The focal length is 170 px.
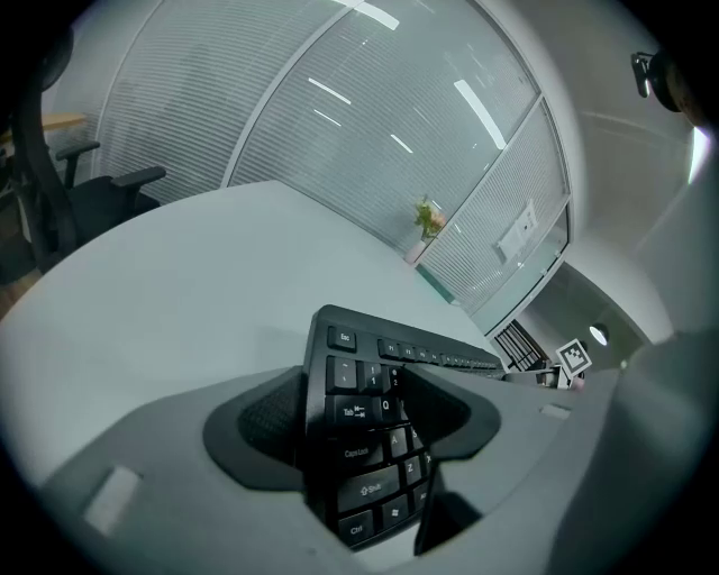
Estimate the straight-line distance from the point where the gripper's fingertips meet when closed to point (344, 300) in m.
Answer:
0.134

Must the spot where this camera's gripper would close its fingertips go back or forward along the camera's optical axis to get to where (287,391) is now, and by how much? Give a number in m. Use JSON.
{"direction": "back", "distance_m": 0.030}

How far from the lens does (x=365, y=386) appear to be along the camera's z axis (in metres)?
0.097

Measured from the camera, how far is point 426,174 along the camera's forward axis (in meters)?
0.734

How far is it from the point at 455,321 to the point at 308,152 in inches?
33.72

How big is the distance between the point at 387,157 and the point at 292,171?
0.424 meters

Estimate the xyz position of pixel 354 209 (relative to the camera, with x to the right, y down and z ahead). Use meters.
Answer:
(-0.025, -0.365, 0.777)

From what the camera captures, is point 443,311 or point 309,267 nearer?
point 309,267

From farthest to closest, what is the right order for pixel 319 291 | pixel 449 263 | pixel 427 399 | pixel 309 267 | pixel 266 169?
1. pixel 449 263
2. pixel 266 169
3. pixel 309 267
4. pixel 319 291
5. pixel 427 399

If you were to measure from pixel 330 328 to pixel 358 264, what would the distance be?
0.966 feet

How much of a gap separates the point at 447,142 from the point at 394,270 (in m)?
0.753

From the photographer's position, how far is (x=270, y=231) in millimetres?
275

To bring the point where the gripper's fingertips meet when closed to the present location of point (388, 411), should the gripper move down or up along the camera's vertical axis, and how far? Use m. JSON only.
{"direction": "down", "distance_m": 0.030}

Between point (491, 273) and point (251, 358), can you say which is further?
point (491, 273)

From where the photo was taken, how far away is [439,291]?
2.323 ft

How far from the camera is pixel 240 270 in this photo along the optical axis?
16.5 centimetres

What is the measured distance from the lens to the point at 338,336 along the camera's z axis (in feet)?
0.356

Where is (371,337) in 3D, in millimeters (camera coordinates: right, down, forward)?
(8, 37, 117)

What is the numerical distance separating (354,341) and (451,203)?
1.040 metres

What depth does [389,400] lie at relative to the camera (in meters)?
0.100

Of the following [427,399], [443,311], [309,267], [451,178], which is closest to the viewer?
[427,399]

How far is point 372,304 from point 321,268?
102 millimetres

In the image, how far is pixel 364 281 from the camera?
0.335 meters

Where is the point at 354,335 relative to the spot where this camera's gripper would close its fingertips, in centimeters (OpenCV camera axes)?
(-1.1, -1.9, 0.3)

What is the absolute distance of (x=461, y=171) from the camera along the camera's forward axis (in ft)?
2.445

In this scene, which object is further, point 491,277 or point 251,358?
point 491,277

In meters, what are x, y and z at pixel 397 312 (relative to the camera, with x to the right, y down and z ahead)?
(0.069, 0.051, 0.303)
